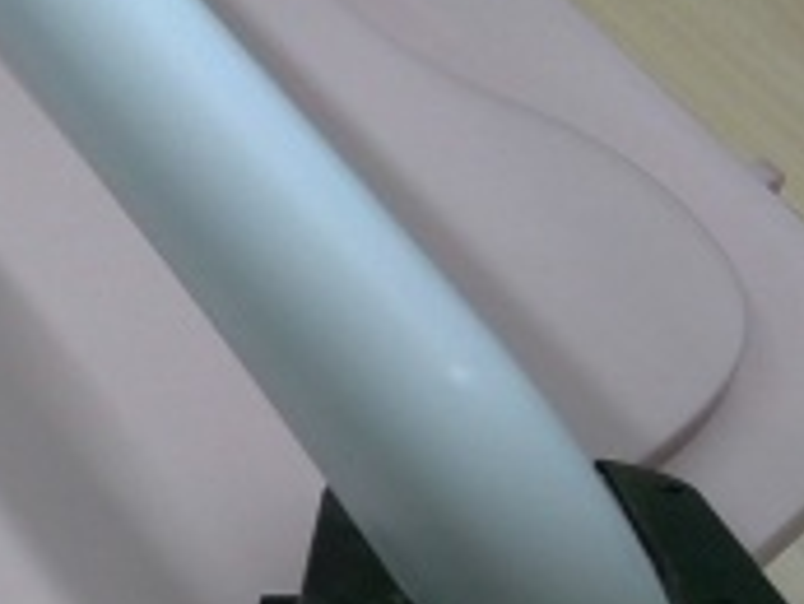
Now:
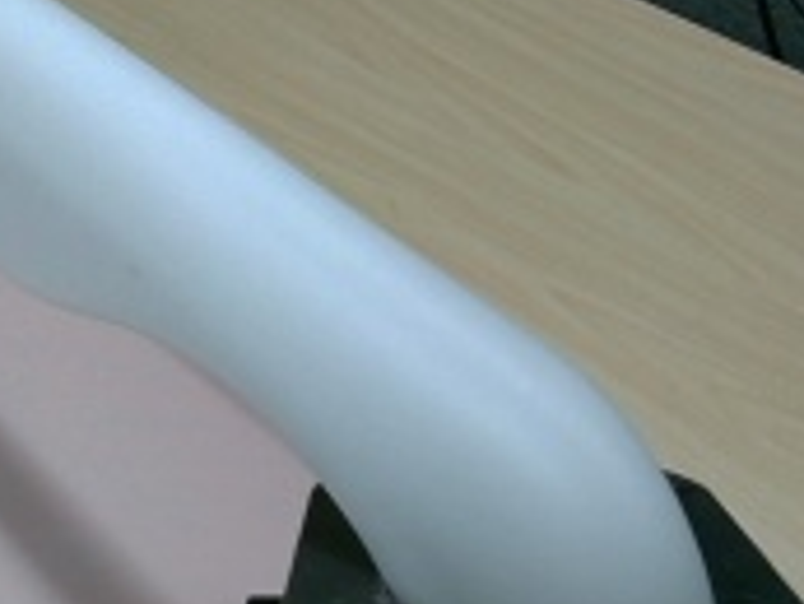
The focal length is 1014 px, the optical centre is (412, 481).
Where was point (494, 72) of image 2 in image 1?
out of view
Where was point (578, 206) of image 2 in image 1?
[721, 29]
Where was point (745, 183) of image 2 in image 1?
out of view
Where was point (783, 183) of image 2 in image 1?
out of view
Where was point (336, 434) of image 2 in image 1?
moved
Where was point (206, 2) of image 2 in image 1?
out of view
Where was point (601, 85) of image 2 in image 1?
out of view
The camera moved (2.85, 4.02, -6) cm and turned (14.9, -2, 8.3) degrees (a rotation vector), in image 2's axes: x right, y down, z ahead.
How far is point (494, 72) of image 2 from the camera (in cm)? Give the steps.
Match in image 1: out of view, so can't triangulate
Depth by eye ≈ 46.3 cm
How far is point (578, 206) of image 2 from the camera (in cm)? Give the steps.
Match in image 1: (721, 29)
Lens distortion: small
With the camera's turn undone = (721, 29) rotated by (-14.9, 2, -8.3) degrees = (688, 276)
Shift in x = 688 − 578 = 110 px
Pixels from centre = 688 − 412 = 276 px
Depth = (focal length × move right − pixels from centre × move ahead) ÷ shift = (1014 × 2.85 − 276 × (-6)) ÷ 110 = (2889.9 − (-1656)) ÷ 110 = 4545.9 ÷ 110 = 41.3 cm
